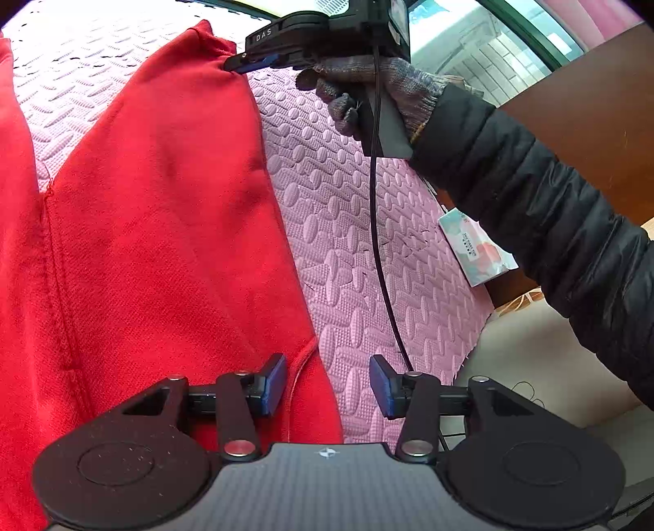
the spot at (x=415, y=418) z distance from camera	73 mm
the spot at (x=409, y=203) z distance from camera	415 mm
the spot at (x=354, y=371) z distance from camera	215 mm
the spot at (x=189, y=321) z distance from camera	132 mm
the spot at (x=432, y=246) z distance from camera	400 mm
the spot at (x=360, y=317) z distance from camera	245 mm
